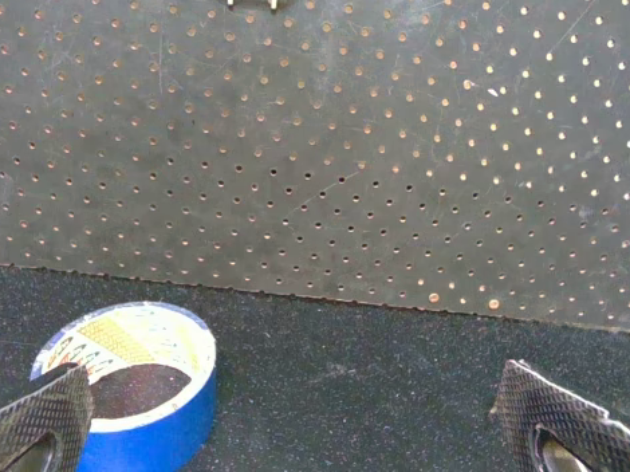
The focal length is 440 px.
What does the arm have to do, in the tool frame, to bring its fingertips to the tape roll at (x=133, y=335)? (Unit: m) 0.10 meters to the left; 0.11 meters down; 0.13 meters forward.
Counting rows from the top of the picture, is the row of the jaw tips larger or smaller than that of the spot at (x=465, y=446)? Smaller.
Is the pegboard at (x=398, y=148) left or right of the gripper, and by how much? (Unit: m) 0.07 meters to the right.
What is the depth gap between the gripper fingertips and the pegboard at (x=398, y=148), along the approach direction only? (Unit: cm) 25 centimeters.
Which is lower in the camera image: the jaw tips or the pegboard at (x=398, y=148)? The jaw tips.
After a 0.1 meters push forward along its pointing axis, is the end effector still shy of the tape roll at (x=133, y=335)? Yes.
